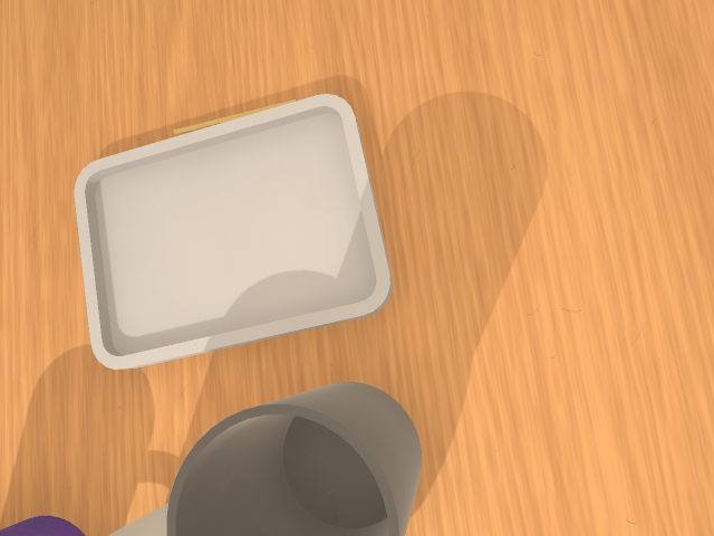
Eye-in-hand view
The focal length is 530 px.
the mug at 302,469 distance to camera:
25.9 centimeters
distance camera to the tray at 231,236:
28.5 centimeters
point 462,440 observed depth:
25.2 centimeters
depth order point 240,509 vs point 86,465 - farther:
Point 86,465
